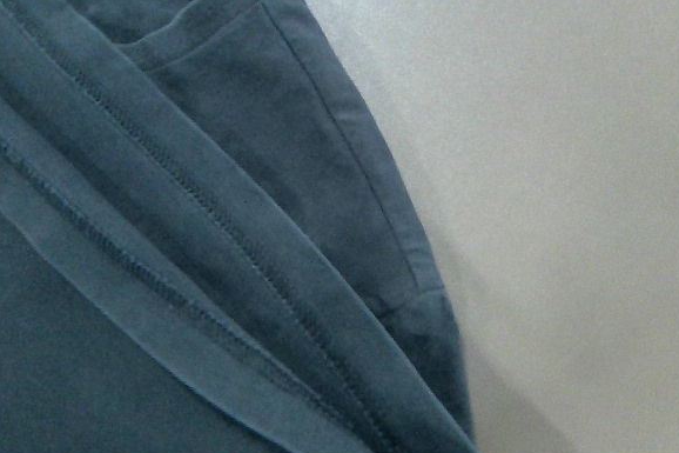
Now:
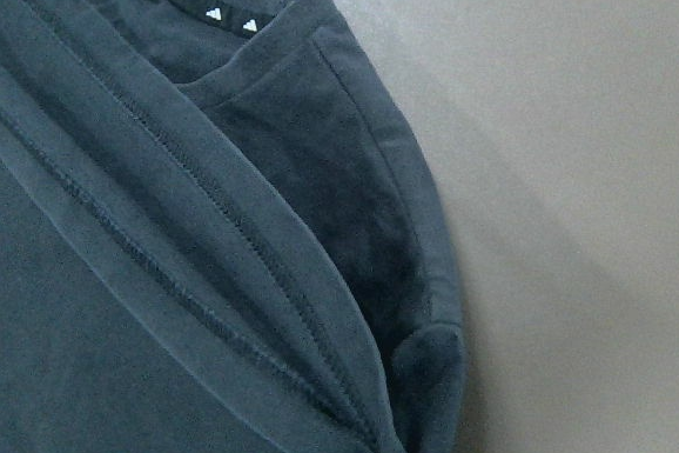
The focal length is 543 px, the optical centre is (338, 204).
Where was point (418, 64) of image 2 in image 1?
[374, 47]
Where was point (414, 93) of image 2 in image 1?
[368, 76]
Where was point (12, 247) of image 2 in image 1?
out of view
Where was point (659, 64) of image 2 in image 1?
[617, 60]
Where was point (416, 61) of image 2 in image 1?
[372, 44]
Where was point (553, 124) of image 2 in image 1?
[510, 115]
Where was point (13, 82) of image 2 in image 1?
out of view
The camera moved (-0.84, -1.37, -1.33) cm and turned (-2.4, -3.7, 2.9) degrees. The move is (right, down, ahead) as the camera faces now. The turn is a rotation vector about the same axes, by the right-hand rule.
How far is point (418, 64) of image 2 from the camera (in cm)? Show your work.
Match in image 1: (374, 47)
Lens distortion: small
Corrected for the turn = (374, 47) rotated by (2.4, 3.7, -2.9) degrees = (401, 18)
Parallax in y = 18 - 64 = -46 px
Pixels from centre = 18 - 204 = -186 px
Depth = (focal length * move down - pixels from centre * move ahead) / parallax = (543 * (-1.37) - (-186) * (-1.33)) / (-46) = (-743.91 - 247.38) / (-46) = -991.29 / (-46) = 21.5 cm
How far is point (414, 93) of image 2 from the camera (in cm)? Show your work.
Match in image 1: (368, 76)
Lens distortion: small
Corrected for the turn = (368, 76) rotated by (2.4, 3.7, -2.9) degrees = (397, 49)
Parallax in y = 49 - 93 = -44 px
Pixels from centre = 49 - 204 = -155 px
Depth = (focal length * move down - pixels from centre * move ahead) / parallax = (543 * (-1.37) - (-155) * (-1.33)) / (-44) = (-743.91 - 206.15) / (-44) = -950.06 / (-44) = 21.6 cm
